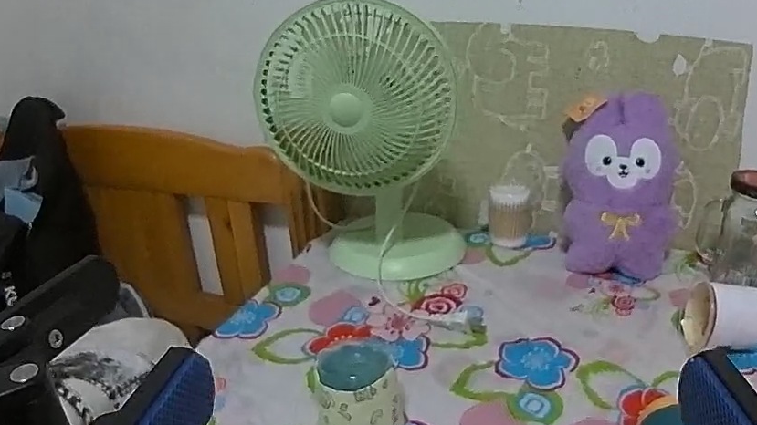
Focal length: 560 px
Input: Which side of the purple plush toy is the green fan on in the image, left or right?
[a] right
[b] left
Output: b
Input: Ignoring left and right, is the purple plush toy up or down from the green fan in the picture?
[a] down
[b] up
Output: a
